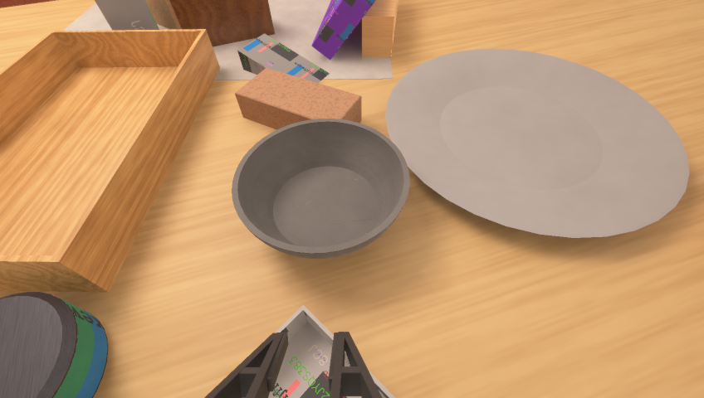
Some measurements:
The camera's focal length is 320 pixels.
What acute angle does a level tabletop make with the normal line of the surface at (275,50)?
76 degrees

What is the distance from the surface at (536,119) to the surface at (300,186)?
23.4 centimetres

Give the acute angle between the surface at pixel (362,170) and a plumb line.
38 degrees

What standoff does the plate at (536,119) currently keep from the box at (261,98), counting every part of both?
2.4 centimetres

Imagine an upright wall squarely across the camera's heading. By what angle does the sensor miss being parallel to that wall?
52 degrees

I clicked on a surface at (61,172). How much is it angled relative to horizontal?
0 degrees

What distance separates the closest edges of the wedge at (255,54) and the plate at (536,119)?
8.9 centimetres

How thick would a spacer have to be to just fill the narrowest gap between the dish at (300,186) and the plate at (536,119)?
1.7 centimetres

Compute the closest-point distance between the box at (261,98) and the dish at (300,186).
0.7 centimetres

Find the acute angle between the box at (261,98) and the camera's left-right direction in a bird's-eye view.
28 degrees

